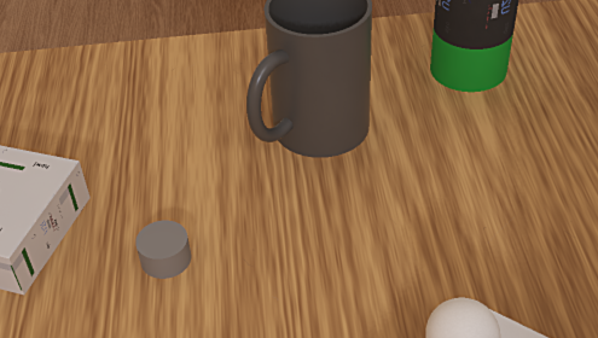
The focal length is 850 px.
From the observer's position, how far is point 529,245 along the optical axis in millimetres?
551

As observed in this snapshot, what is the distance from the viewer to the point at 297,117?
60.0 centimetres

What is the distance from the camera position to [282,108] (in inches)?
23.80

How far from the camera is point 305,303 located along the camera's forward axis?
523mm

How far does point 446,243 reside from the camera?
1.822 ft

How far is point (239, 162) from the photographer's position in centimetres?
62.0

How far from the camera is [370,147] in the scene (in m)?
0.63

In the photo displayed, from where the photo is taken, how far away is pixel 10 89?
697 millimetres
